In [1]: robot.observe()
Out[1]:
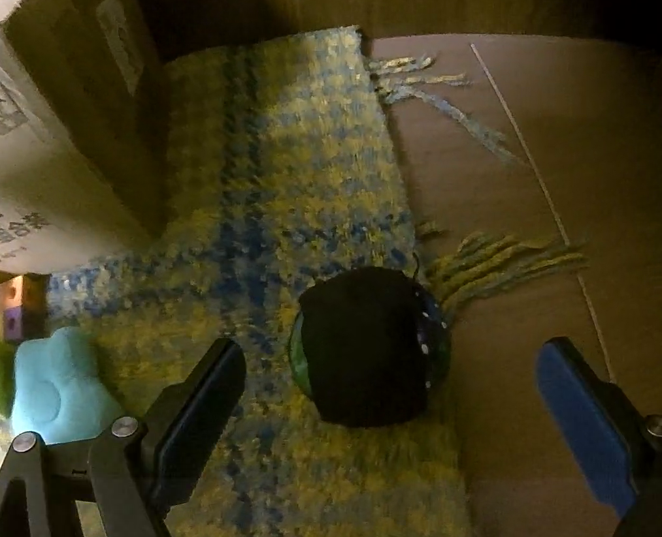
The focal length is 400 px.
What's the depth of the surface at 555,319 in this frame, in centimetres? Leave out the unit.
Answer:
18.1
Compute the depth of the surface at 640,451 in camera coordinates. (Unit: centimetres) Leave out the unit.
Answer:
5.7
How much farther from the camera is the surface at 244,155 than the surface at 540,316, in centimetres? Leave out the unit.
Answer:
4.3
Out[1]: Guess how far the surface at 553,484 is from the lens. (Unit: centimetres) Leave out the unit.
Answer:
15.0
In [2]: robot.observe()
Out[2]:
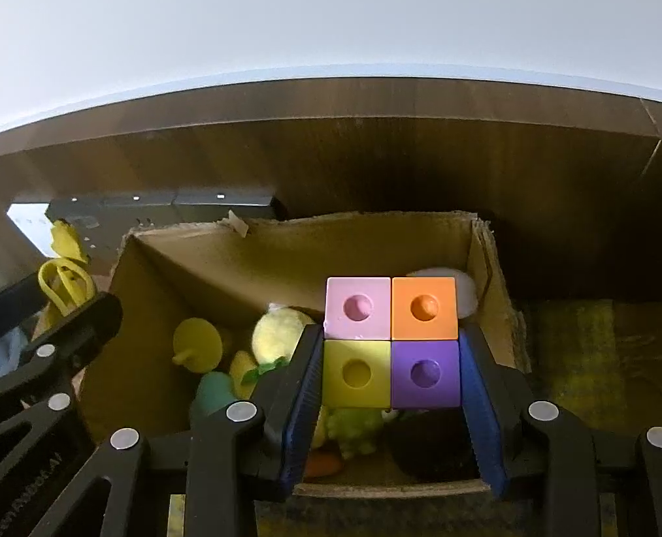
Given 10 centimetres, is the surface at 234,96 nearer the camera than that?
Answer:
no
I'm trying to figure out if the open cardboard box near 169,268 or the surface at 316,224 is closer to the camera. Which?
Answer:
surface at 316,224
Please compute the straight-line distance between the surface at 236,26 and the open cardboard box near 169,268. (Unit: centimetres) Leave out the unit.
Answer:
18.5
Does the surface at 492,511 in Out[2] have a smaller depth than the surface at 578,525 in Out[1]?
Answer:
no
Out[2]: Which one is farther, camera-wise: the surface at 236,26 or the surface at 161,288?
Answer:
surface at 161,288
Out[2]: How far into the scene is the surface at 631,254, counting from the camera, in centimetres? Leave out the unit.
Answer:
25.8
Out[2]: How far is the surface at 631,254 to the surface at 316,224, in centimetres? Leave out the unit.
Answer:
25.0
